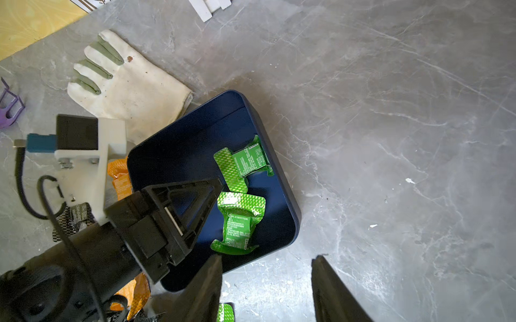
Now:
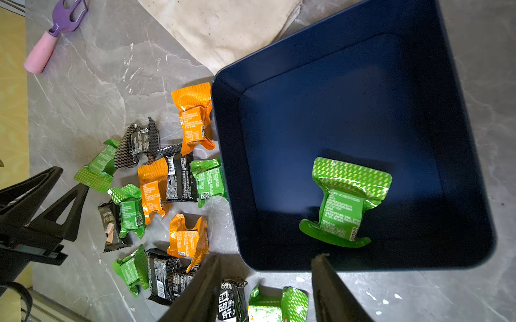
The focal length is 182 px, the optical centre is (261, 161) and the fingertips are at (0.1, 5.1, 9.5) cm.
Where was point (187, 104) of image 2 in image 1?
[120, 172]
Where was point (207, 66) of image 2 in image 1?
[131, 141]
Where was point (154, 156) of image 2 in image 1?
[92, 222]
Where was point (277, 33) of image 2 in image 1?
[179, 113]
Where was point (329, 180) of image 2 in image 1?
[228, 208]
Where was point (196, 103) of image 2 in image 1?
[125, 171]
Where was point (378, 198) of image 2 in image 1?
[261, 215]
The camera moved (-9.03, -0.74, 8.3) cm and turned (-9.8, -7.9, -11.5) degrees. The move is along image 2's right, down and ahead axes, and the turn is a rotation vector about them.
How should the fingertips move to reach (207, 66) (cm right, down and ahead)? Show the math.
Match in image 1: (131, 141)
Lens distortion: small
With the camera's turn undone = (131, 141) rotated by (9.8, 7.9, 11.5) degrees = (170, 89)
Shift in x = 170 − 207 = -37 px
Pixels from centre = 170 − 261 = -91 px
Depth = (focal length × move right − pixels from centre × move ahead) / shift = (182 × (-9.03) − (-91) × 8.3) / (-37) = (-1643.46 − (-755.3)) / (-37) = -888.16 / (-37) = 24.0 cm
Right of the camera ≈ -7.1 cm
Down from the camera ≈ -11.7 cm
From the fingertips = (right, down, depth) − fingertips = (-7.1, -11.7, 24.0) − (0.1, 5.1, 9.5) = (-7.2, -16.8, 14.5) cm
If I closed now, would that point be between the fingertips? no
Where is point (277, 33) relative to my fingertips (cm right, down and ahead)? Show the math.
Match in image 1: (179, 113)
Lens distortion: small
With the camera's turn undone = (179, 113) rotated by (9.8, 7.9, 11.5) degrees = (217, 68)
Shift in x = 217 − 277 = -60 px
Pixels from centre = 217 − 261 = -44 px
Depth = (focal length × move right − pixels from centre × move ahead) / shift = (182 × (-9.03) − (-44) × 8.3) / (-60) = (-1643.46 − (-365.2)) / (-60) = -1278.26 / (-60) = 21.3 cm
Right of the camera ≈ 1.9 cm
Down from the camera ≈ -14.0 cm
From the fingertips = (right, down, depth) − fingertips = (1.9, -14.0, 21.3) − (0.1, 5.1, 9.5) = (1.8, -19.1, 11.8) cm
If I closed now, would that point be between the fingertips? no
